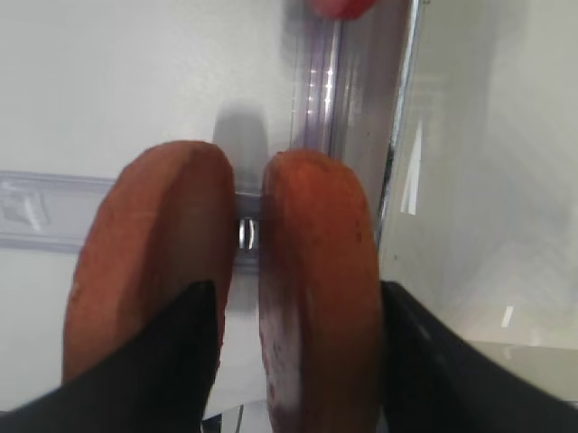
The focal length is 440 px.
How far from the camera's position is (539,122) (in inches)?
6.67

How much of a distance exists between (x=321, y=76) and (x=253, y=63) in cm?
2.6

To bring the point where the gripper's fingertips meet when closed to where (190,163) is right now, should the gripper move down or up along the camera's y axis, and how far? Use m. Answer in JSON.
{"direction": "up", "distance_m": 0.036}

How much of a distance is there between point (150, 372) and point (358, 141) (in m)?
0.123

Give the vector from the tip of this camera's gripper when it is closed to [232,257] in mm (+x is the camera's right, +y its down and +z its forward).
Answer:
(-24, -4, 53)

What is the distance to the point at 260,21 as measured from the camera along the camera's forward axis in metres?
0.161

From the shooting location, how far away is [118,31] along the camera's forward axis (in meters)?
0.162

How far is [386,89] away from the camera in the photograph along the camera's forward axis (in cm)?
16.8

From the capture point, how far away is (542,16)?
0.158m

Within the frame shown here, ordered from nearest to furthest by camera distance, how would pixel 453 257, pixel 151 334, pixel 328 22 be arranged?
pixel 151 334, pixel 328 22, pixel 453 257

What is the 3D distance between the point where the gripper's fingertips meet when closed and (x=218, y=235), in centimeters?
3.9

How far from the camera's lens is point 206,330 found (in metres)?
0.107

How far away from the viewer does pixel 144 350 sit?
0.082 meters

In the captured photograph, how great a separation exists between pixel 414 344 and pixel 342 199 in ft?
0.110

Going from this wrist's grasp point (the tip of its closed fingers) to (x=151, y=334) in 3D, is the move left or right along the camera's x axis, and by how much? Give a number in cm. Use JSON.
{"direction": "left", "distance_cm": 2.8}

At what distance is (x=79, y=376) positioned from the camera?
7.4 centimetres

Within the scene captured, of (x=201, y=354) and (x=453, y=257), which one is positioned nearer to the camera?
(x=201, y=354)

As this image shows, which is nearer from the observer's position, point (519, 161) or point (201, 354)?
point (201, 354)

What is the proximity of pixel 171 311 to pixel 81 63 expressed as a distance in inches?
4.49

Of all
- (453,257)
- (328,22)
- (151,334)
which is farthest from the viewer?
(453,257)

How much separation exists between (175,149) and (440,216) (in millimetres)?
116

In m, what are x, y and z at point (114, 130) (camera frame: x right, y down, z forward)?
(-0.069, -0.026, 0.174)

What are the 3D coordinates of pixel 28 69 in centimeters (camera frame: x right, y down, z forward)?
(-9.8, -4.7, 16.7)

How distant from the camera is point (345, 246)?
9.3cm

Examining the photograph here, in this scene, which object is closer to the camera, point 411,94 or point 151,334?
point 151,334

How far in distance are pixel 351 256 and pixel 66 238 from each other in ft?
0.472

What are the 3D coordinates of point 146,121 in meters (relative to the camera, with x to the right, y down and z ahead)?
(-0.056, -0.029, 0.173)
